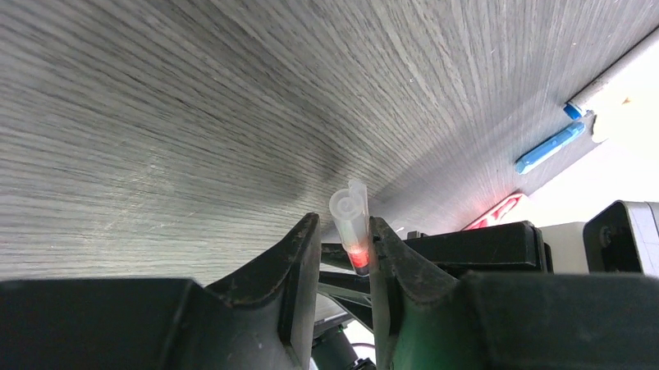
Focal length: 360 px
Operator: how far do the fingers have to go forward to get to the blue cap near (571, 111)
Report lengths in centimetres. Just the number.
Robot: 13.3
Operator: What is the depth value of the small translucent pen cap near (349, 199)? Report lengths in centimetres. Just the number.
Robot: 13.4
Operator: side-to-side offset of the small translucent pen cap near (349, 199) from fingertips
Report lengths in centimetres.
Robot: right 0.3
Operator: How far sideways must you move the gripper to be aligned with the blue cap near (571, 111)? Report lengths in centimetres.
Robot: right 17.8
